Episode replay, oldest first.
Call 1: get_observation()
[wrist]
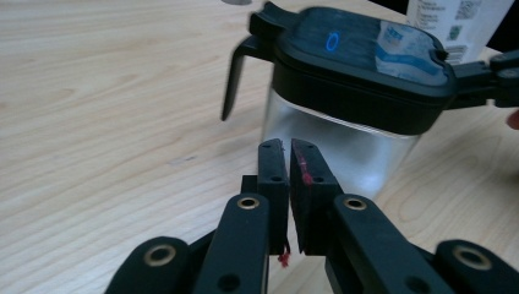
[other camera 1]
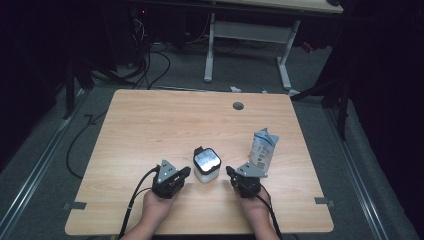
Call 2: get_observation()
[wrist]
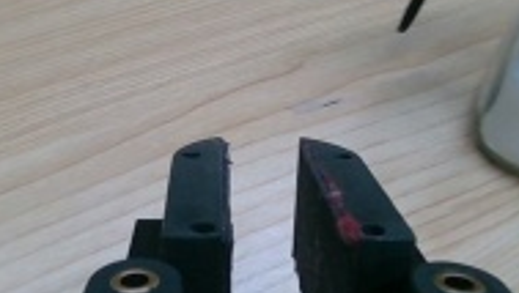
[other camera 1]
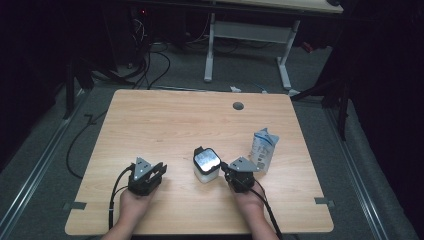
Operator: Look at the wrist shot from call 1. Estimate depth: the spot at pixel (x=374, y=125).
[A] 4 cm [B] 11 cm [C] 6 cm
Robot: B
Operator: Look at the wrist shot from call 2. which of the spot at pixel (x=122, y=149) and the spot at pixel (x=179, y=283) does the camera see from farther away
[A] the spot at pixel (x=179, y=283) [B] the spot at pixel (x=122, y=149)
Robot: B
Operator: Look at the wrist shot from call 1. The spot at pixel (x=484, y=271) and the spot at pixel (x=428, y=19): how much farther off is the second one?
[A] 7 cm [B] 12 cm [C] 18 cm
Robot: C
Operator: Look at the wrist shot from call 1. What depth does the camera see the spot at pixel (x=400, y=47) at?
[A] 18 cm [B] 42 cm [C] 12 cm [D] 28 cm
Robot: C
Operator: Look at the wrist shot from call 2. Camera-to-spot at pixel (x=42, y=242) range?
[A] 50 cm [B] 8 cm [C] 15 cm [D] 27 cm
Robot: C
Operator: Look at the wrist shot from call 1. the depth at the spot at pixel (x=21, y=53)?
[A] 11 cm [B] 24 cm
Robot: B
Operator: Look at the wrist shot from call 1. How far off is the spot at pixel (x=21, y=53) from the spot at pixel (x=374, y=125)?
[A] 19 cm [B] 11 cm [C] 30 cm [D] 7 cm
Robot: C
